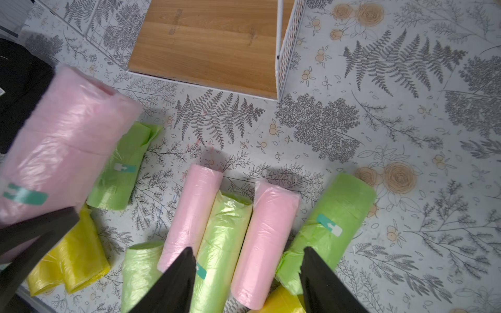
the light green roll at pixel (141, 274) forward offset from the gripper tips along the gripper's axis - 7.9 cm
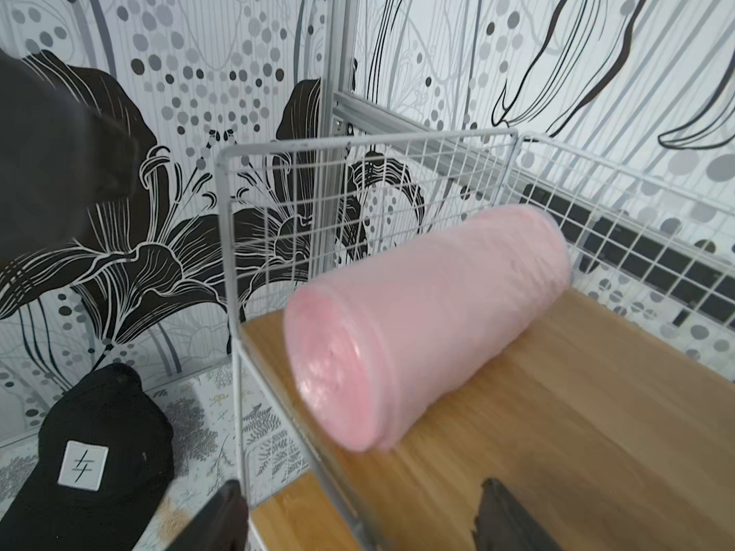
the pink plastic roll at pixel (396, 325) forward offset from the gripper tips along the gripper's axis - 2.4 cm
